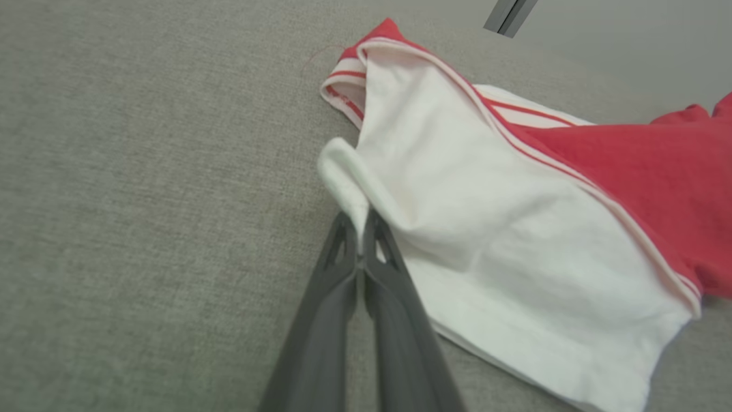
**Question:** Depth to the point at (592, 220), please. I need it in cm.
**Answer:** Roughly 11.6 centimeters.

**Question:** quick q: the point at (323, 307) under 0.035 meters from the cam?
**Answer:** No.

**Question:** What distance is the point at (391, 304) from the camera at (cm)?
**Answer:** Depth: 7.2 centimeters.

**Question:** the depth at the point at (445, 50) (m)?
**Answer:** 0.241 meters.

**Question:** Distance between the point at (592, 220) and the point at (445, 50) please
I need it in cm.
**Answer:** Around 17.5 centimeters, point to point.

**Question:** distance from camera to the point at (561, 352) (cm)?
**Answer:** Estimated at 11.5 centimeters.

